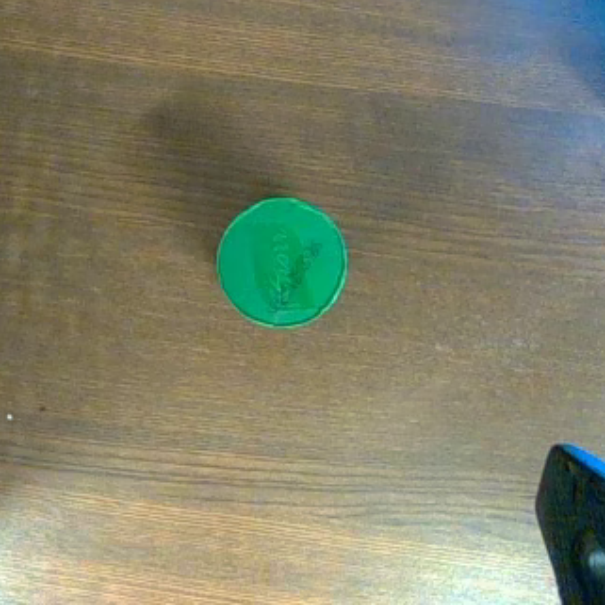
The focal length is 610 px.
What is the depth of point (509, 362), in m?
0.387
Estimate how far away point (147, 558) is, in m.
0.392
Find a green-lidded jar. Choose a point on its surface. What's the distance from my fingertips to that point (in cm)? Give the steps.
Where the fingertips would meet: pixel (235, 484), depth ≈ 9.5 cm
Green-lidded jar: pixel (283, 253), depth ≈ 31.1 cm
Ahead = object depth - fingertip depth = 31.1 - 9.5 = 21.6 cm
Right of the fingertips ≈ 2.2 cm
Down from the fingertips ≈ -4.1 cm
Straight-line distance = sqrt(ahead^2 + right^2 + down^2) = sqrt(21.6^2 + 2.2^2 + (-4.1)^2) = 22.1 cm
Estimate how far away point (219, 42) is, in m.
0.398
